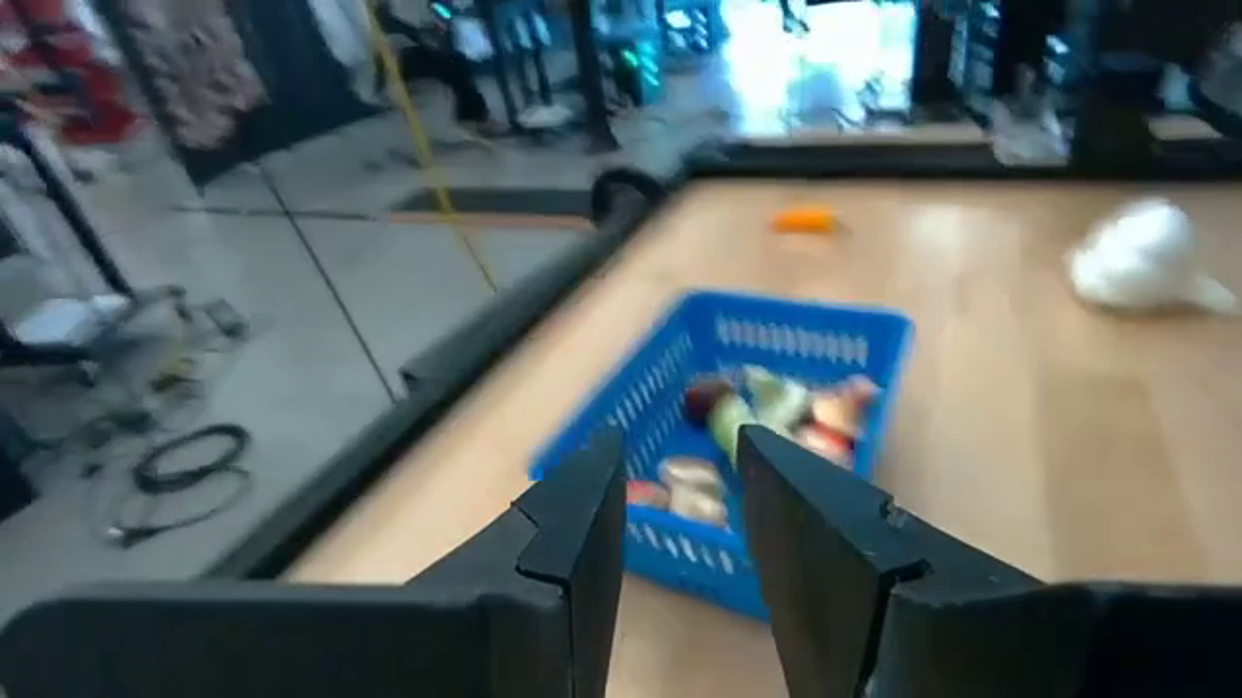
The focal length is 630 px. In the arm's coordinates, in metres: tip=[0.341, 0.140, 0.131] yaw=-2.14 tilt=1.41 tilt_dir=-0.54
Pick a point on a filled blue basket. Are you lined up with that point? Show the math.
Filled blue basket: pixel (816, 344)
Going straight down, the gripper lands: below the image
Gap right in the image ≈ 0.069 m
Gap up in the image ≈ 0.185 m
Image right, in the arm's axes = (cos(yaw), sin(yaw)) = (cos(-2.14), sin(-2.14)) = (-0.539, -0.842)
Image up, in the arm's axes = (-sin(yaw), cos(yaw)) = (0.842, -0.539)
Move = gap right · image right + gap up · image up = 0.069 · (-0.539, -0.842) + 0.185 · (0.842, -0.539) = (0.119, -0.158) m
Goal = tip + move = (0.341, 0.140) + (0.119, -0.158) = (0.460, -0.018) m
Distance to move = √(0.119² + (-0.158)²) = 0.198 m
Lined up (within 0.02 m)? 0.198 ≥ 0.02, so no
